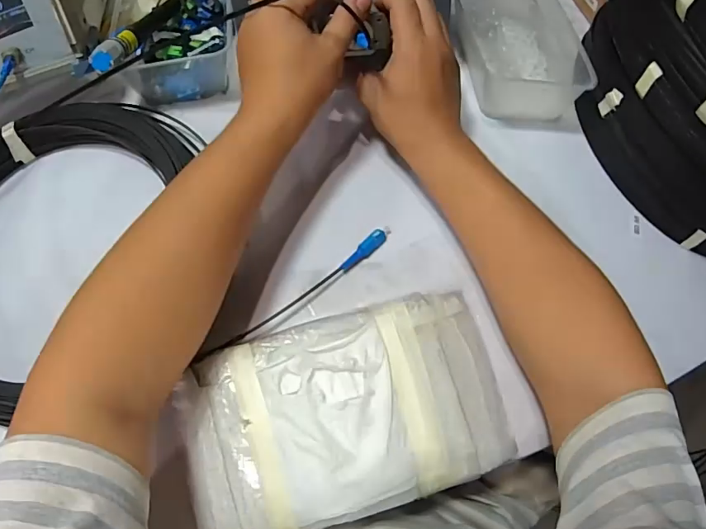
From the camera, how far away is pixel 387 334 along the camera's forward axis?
1.154ft

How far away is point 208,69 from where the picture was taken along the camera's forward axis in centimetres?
47.1

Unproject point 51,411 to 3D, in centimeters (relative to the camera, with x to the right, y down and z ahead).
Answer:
(-15.5, 7.9, 22.4)

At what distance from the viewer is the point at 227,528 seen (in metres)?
0.30

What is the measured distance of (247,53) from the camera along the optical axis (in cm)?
35.1

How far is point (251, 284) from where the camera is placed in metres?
0.40

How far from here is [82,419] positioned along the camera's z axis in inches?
9.10

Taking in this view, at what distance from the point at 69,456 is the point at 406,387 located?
217 mm

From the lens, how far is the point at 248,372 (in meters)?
0.34

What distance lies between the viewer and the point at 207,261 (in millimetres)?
302

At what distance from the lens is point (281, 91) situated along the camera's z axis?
0.34 meters

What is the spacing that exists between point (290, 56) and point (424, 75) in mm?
105

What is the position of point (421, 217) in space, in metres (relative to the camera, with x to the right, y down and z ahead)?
(0.059, -0.040, 0.434)

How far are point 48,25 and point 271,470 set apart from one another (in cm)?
43.7

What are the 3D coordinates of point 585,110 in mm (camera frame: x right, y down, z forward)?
(244, -153, 464)
